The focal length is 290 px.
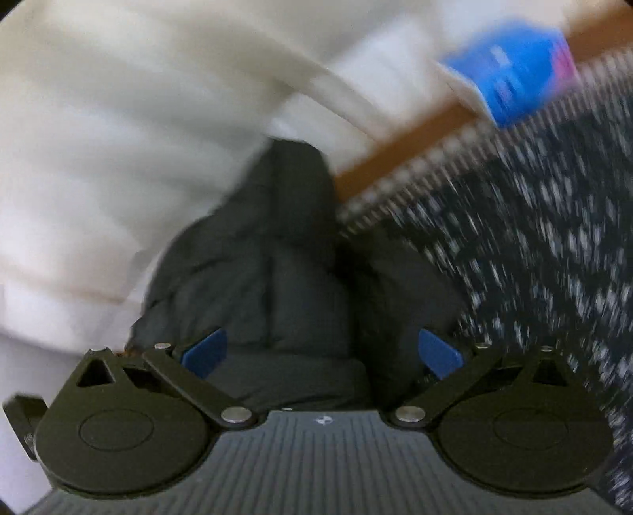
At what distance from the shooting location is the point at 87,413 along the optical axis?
46 millimetres

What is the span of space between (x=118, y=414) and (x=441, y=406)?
72 mm

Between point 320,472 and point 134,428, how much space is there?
0.038 metres

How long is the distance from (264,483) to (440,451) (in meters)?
0.032

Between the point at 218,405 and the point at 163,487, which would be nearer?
the point at 163,487

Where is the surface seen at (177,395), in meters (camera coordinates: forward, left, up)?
(0.064, 0.035, -0.034)

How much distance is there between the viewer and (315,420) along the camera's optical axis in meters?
0.056

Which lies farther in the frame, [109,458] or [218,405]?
[218,405]

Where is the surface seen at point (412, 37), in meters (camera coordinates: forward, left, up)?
(0.256, -0.110, 0.250)

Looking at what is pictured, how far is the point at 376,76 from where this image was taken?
12.20 inches

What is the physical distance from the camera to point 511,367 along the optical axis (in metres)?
0.069

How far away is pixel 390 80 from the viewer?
0.313m

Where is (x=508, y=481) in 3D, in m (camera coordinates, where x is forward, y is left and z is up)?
(0.032, -0.033, -0.037)

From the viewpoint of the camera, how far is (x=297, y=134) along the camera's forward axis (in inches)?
15.43

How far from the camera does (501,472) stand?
34mm

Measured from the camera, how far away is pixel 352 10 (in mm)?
235

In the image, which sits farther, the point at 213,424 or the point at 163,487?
the point at 213,424

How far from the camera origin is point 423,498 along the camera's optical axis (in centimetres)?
3.4

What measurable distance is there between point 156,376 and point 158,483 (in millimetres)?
41
